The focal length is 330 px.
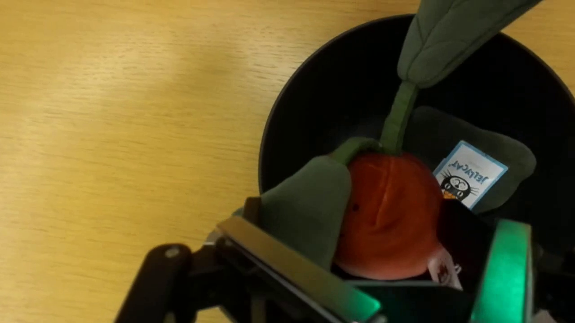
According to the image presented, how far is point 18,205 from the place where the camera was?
0.252 m

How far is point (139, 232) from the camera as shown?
24.3 cm

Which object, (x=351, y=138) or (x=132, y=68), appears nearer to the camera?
(x=351, y=138)

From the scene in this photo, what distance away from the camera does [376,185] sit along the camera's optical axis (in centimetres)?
16.2

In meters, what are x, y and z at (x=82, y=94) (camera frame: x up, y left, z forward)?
(0.054, 0.163, 0.260)

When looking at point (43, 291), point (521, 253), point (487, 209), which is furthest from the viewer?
point (43, 291)

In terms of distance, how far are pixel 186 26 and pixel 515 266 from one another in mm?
262

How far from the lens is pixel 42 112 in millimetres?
261

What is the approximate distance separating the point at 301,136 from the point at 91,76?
0.588 ft

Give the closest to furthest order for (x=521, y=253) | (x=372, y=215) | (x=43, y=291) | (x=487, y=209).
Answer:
(x=521, y=253) → (x=372, y=215) → (x=487, y=209) → (x=43, y=291)

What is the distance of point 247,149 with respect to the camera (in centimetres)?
24.5

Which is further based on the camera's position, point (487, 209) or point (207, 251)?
point (487, 209)

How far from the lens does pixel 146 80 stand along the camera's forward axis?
0.258 metres

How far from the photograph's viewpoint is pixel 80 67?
0.263 meters

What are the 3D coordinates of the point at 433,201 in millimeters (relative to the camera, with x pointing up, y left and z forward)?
(-19, -73, 168)

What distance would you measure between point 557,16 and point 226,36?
0.807 ft

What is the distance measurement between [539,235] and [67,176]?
32.5 centimetres

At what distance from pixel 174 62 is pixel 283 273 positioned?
0.722 ft

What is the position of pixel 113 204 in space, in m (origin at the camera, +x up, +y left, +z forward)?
(-0.031, 0.131, 0.247)

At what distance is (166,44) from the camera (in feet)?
0.854

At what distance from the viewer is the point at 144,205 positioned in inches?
9.64

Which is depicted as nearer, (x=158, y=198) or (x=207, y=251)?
(x=207, y=251)

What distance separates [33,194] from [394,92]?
0.278m
